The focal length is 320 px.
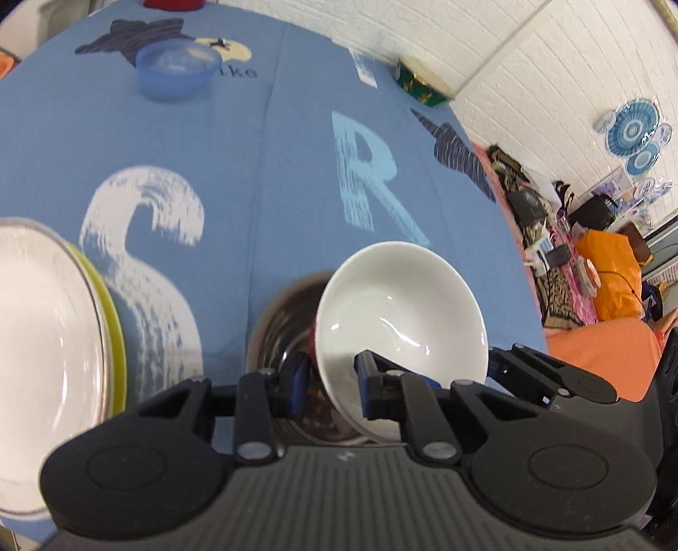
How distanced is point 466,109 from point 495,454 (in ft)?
3.113

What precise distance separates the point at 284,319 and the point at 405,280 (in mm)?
74

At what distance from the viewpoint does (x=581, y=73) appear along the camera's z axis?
59.7cm

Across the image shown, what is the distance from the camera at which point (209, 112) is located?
0.282 meters

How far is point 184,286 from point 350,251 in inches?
5.96

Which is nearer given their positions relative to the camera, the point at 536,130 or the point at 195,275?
the point at 195,275

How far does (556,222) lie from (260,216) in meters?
1.024

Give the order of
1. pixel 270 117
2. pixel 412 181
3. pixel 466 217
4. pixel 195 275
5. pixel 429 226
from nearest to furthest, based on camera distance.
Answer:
1. pixel 195 275
2. pixel 270 117
3. pixel 429 226
4. pixel 412 181
5. pixel 466 217

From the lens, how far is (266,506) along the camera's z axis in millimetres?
44

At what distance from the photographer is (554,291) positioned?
0.714 meters

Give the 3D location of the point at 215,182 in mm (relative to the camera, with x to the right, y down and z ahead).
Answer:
(-118, -87, 250)

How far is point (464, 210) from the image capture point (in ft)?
1.477

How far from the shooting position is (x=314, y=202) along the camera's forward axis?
0.296 meters

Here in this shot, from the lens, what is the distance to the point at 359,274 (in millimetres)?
163

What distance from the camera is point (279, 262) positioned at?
248 mm

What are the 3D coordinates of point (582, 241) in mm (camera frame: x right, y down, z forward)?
(940, -163, 1021)

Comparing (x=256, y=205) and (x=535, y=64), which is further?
(x=535, y=64)

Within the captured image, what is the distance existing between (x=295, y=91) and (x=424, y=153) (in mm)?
224

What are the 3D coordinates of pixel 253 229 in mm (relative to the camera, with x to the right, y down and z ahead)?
(-80, -43, 249)

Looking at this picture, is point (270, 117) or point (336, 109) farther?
point (336, 109)

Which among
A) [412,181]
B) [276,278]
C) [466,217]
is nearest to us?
[276,278]

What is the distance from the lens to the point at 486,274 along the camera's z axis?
40.0 cm

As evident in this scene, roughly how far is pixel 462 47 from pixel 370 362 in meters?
0.830
